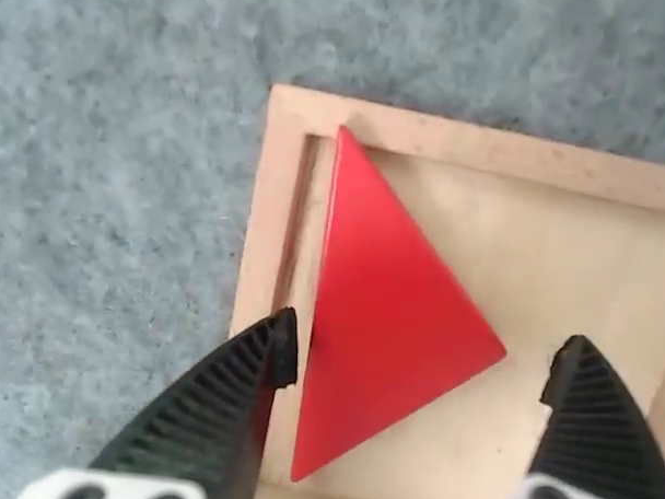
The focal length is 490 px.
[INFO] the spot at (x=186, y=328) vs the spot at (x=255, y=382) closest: spot at (x=255, y=382)
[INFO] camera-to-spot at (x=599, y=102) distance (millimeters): 120
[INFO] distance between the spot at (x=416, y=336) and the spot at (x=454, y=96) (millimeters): 61
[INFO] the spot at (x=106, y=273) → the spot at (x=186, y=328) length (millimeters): 29
